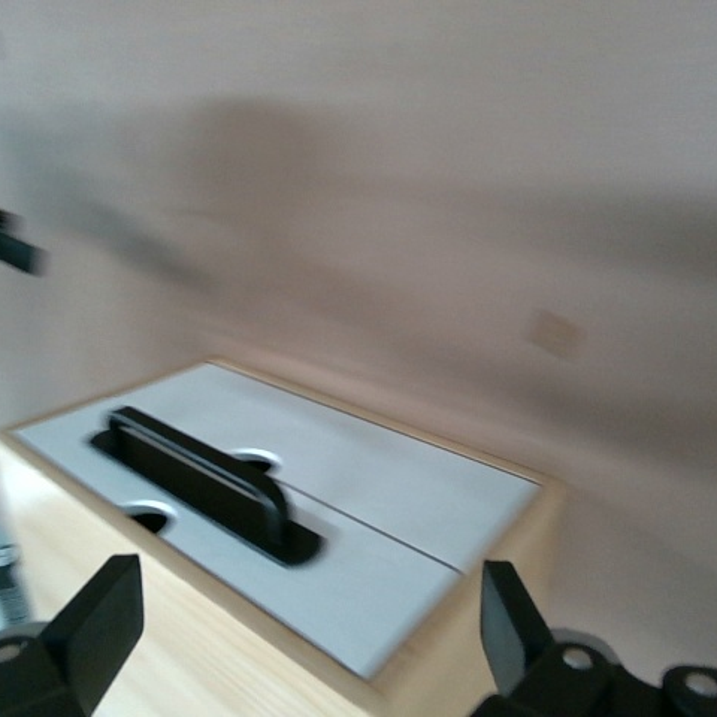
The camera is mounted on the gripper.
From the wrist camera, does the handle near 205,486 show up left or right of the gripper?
left
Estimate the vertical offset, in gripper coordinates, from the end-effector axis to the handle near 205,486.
down 3.3 centimetres
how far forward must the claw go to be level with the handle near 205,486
approximately 16.9 centimetres
